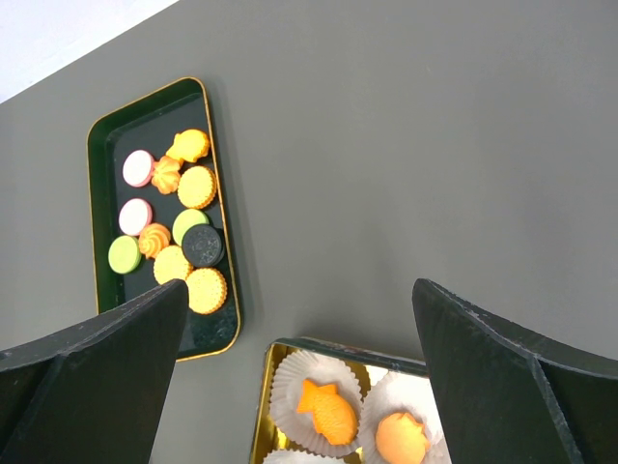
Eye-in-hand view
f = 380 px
For the tin near (266, 406) and the spot at (18, 24), whose distance to the camera is larger? -> the spot at (18, 24)
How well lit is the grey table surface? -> It is fairly evenly lit, with only soft shadows.
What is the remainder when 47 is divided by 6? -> The remainder is 5, since 6 times 7 is 42.
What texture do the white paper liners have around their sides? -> Pleated, fluted ridges
Tell me the distance from the camera to the spot at (547, 320). Report lengths in centimeters. -> 29.4 cm
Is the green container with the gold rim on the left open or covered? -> Open
Work out how far the spot at (379, 281) is from the camera's viewpoint. Report lengths in centimeters. -> 34.5 cm
So which is further, the spot at (212, 61) or the spot at (402, 274)? -> the spot at (212, 61)
